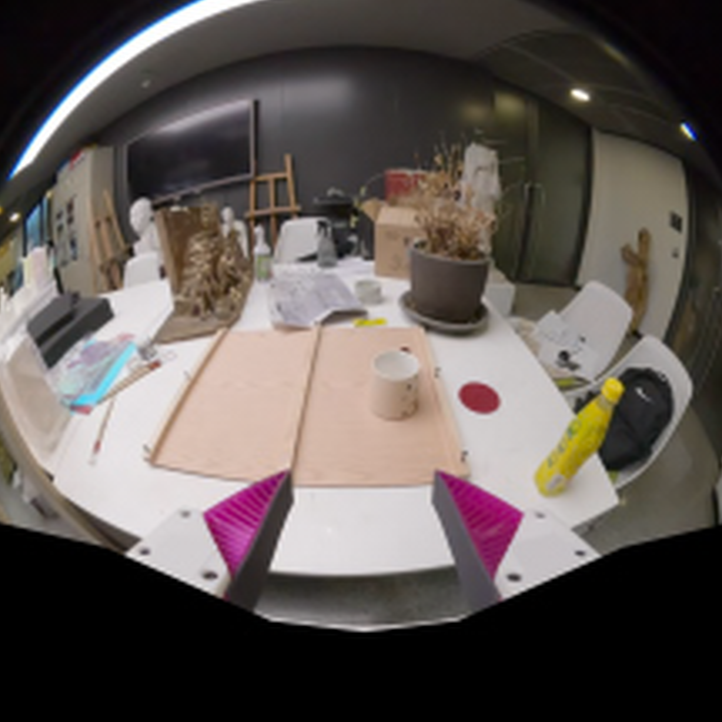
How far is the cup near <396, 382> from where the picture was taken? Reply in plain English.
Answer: Around 47.1 centimetres.
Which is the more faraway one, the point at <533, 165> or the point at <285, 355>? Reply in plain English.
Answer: I'd go with the point at <533, 165>.
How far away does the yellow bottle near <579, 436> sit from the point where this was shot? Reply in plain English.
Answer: Looks like 30.7 centimetres.
